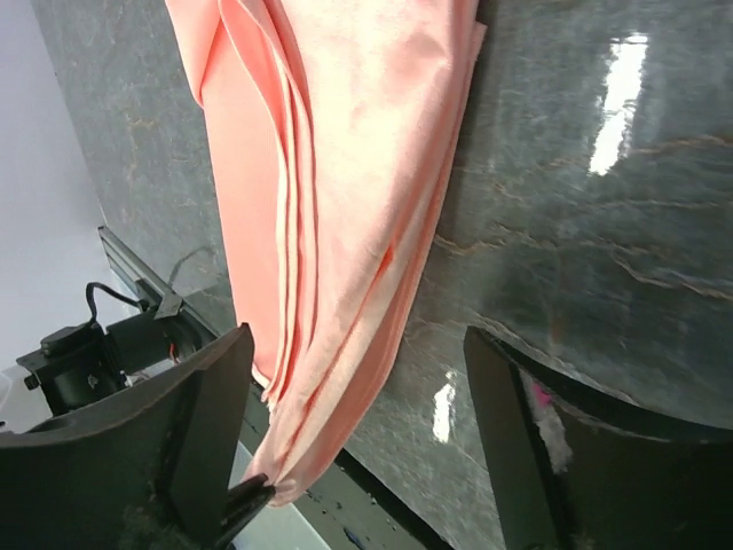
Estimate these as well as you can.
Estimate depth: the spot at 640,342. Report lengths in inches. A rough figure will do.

5 inches

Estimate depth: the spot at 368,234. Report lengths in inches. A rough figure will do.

7 inches

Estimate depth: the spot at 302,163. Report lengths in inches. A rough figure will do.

8 inches

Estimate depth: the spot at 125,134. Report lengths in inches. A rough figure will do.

17 inches

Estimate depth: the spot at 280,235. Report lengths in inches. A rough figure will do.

9 inches

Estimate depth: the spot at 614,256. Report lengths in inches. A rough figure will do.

5 inches

